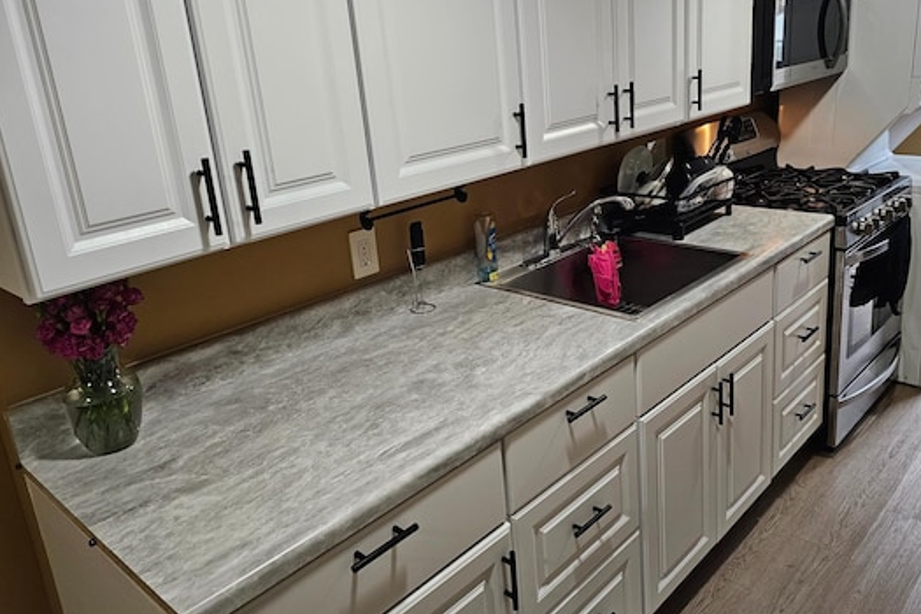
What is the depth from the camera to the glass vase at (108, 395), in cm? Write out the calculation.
Edge pixels: (107, 349), (107, 455)
True size parallel to the image plane ≈ 18.8 cm
Apparent size = 455 - 349 = 106 px
Focal length ≈ 760 px
Depth = focal length · true size / apparent size = 760 · 18.8 / 106 = 134.8 cm
